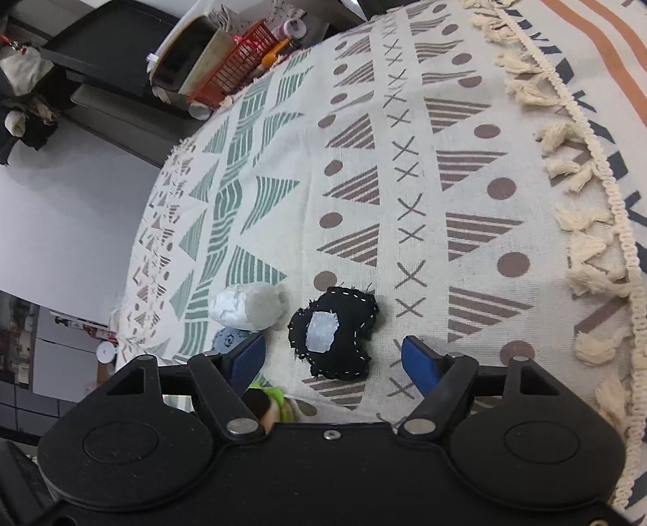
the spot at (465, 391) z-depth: 2.8in
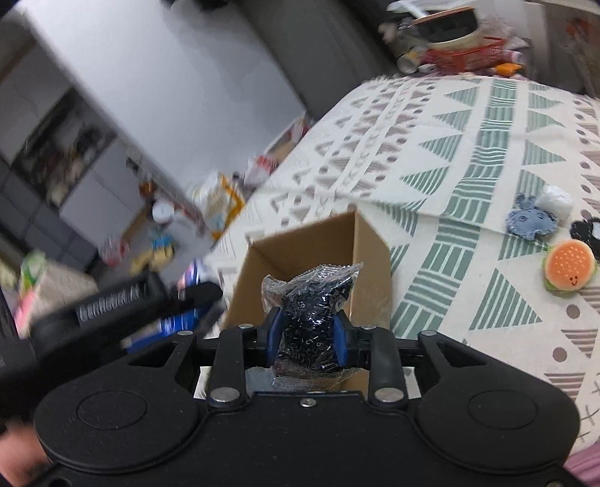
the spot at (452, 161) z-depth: 14.5in
